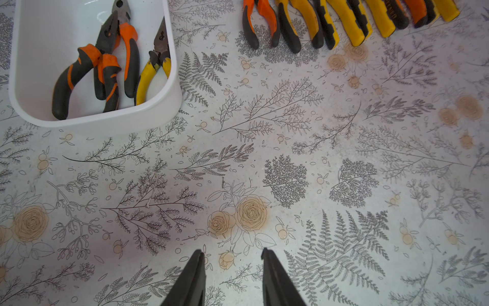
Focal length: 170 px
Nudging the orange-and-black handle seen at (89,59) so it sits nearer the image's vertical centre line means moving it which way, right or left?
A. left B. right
B
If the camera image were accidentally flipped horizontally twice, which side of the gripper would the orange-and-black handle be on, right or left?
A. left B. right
A
